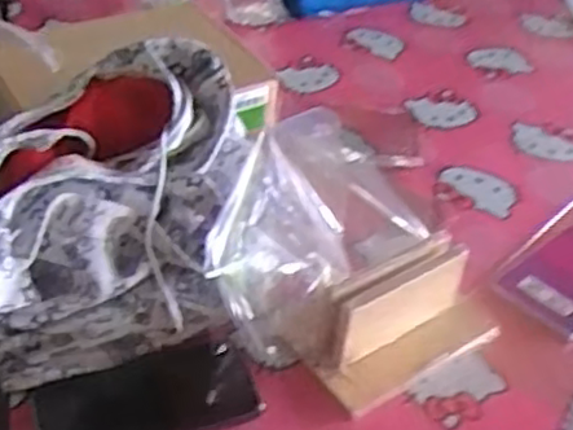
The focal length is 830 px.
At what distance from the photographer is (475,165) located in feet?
2.93

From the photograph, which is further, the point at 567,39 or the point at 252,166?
the point at 567,39

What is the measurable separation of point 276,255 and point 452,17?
60.6cm

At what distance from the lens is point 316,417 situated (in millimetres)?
629

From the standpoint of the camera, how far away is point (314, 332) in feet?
2.18

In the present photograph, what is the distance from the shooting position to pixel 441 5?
3.959 feet

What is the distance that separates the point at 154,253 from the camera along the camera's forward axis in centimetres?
64.9

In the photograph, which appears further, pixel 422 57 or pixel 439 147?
pixel 422 57

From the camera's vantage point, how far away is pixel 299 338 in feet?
2.19

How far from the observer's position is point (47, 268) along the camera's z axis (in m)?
0.62

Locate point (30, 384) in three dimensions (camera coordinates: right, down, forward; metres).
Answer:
(-0.194, 0.128, 0.621)

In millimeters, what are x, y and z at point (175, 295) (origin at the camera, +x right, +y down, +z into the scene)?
(-88, 64, 656)

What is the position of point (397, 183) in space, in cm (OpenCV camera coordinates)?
(11.4, -3.3, 86.5)

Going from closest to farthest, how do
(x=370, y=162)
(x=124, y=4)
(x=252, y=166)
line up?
(x=252, y=166)
(x=370, y=162)
(x=124, y=4)

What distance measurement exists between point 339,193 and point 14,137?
12.29 inches

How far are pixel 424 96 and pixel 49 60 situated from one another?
51.1 centimetres

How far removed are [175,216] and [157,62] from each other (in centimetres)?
13.1

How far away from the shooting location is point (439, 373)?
67.5 cm

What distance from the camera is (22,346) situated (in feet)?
2.05

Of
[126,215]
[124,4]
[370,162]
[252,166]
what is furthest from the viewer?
[124,4]

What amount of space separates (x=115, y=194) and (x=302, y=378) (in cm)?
20.6

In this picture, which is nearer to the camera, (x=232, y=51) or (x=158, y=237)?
(x=158, y=237)

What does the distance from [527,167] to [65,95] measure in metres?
0.50
